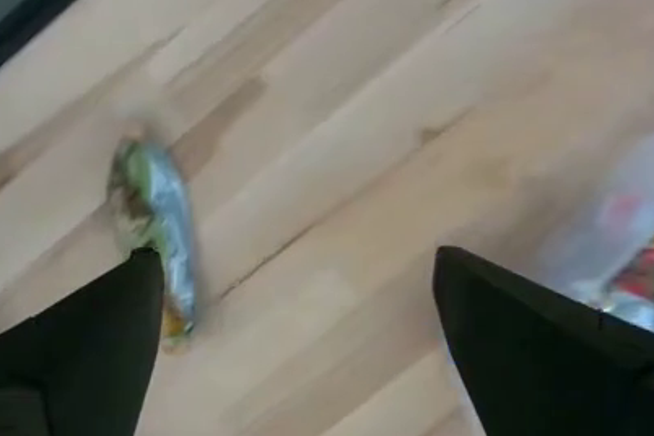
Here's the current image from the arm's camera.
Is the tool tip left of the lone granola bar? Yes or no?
no
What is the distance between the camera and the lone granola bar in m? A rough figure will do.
Maybe 0.28m.
